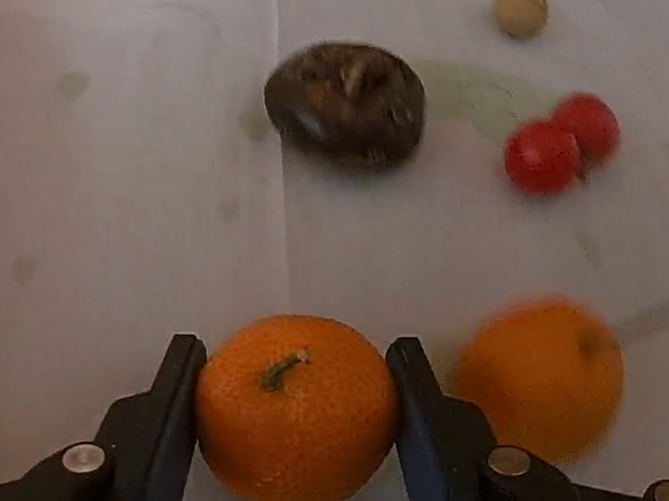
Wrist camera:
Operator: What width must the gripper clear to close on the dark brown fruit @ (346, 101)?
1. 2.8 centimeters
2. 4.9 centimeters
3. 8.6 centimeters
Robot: 2
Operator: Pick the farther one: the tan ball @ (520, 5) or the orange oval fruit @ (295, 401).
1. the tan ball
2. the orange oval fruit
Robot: 1
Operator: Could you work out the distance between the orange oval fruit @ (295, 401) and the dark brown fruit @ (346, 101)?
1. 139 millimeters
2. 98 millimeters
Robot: 2
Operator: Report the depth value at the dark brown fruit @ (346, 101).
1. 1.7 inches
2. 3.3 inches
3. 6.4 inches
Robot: 3
